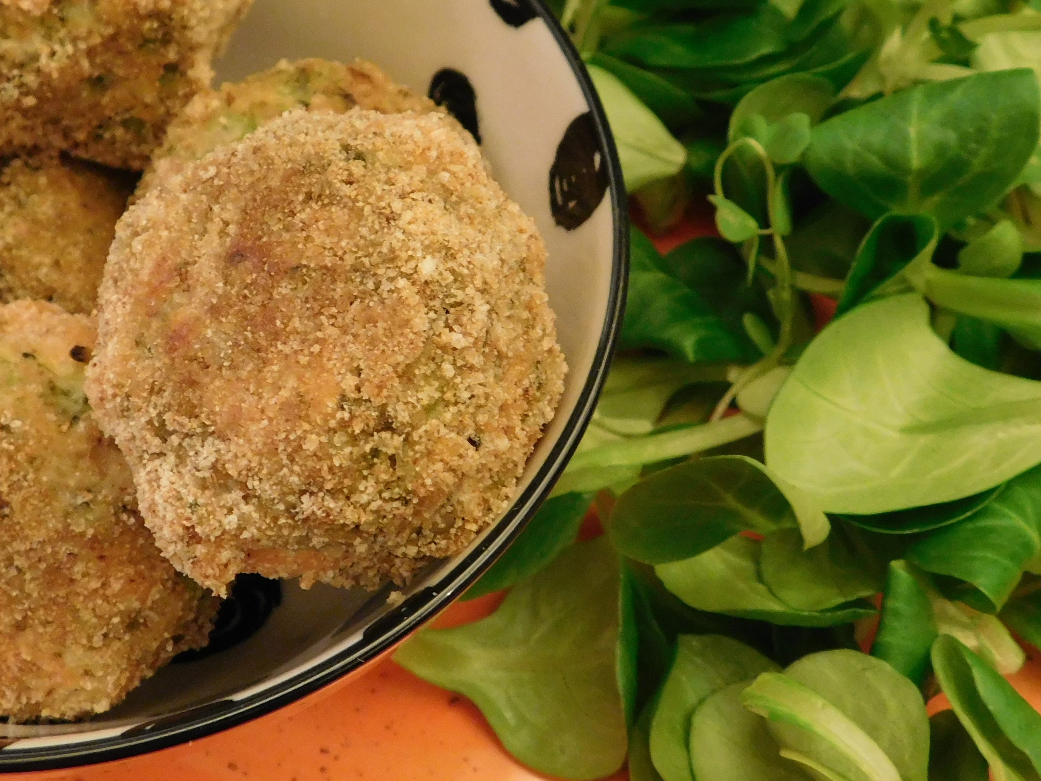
The rounded food ball at 326,349 is roughly 4.9 cm across.
The rounded food ball at 326,349 appears at a camera distance of 16.6 cm.
